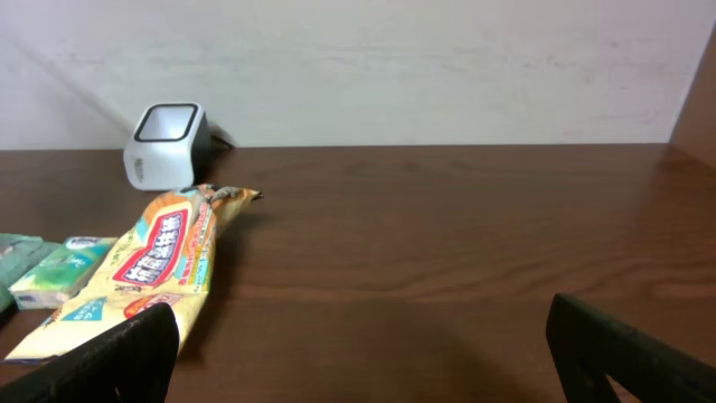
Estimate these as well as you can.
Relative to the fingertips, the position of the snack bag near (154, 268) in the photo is higher.
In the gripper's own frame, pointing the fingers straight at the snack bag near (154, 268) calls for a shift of 17.1 cm to the left and 10.9 cm down.
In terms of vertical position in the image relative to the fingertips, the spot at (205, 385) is further down.
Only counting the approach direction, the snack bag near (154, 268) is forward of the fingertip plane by 18.2 cm.
